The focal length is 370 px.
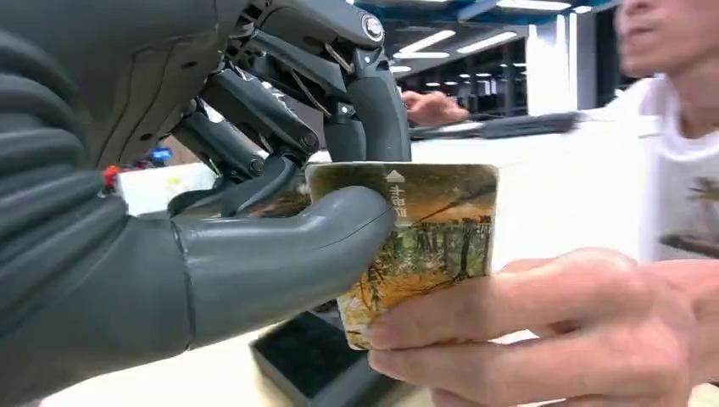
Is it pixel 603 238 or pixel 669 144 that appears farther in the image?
pixel 669 144

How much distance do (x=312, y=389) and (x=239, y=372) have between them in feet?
0.506

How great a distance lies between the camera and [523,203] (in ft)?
0.911

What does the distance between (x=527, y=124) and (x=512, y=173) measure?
0.171 ft

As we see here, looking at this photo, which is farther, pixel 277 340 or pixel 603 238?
pixel 277 340

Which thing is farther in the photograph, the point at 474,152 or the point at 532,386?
the point at 474,152

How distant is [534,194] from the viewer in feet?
0.921

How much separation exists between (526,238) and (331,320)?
0.821 ft

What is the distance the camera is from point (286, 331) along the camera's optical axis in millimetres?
443

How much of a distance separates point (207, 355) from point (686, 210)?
726mm

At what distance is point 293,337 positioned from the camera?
43.0 cm

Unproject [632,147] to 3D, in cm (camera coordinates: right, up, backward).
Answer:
(24.4, 5.1, -32.4)

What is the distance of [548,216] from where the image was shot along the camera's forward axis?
0.292 meters

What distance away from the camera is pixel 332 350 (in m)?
0.387

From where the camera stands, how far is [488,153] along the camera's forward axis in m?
0.264

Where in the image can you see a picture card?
[425,246]

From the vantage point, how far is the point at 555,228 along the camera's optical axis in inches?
11.76

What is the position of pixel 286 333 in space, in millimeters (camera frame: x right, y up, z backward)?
(-87, -154, -441)
